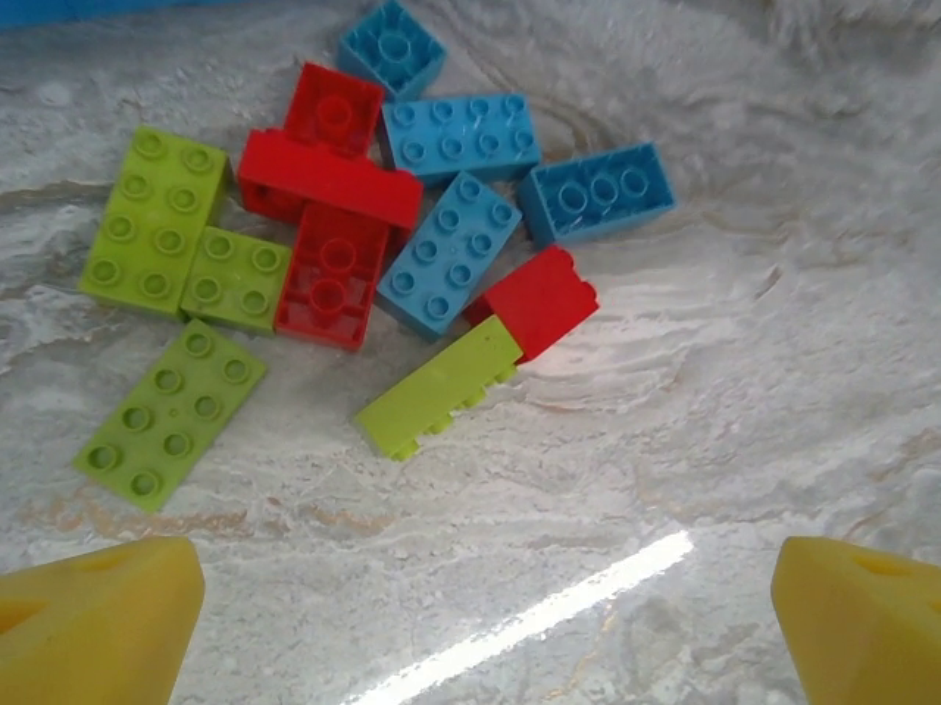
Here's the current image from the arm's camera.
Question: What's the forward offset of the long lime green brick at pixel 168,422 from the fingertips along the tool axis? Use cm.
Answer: Something like 10.0 cm.

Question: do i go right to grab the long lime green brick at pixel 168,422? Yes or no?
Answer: no

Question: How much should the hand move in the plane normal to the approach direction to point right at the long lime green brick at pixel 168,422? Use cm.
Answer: Go 11.0 cm to the left and 3.6 cm down.

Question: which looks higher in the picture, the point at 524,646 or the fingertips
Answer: The fingertips are higher in the picture.

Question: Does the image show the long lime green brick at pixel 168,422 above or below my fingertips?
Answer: In the image, the long lime green brick at pixel 168,422 is above the fingertips.

